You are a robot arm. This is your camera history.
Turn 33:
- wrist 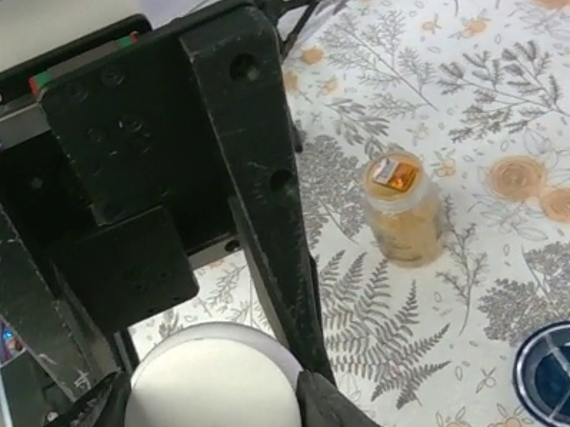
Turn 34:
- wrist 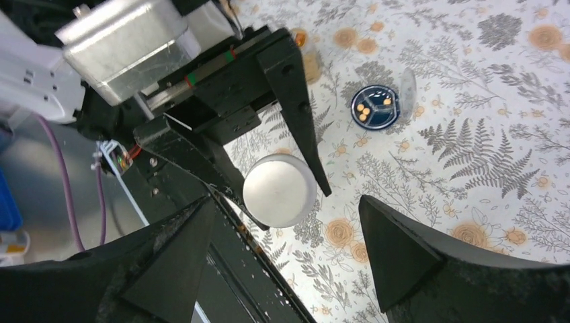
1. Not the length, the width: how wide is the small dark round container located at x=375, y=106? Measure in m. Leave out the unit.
0.072
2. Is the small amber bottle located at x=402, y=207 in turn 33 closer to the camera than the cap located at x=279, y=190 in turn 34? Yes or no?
no
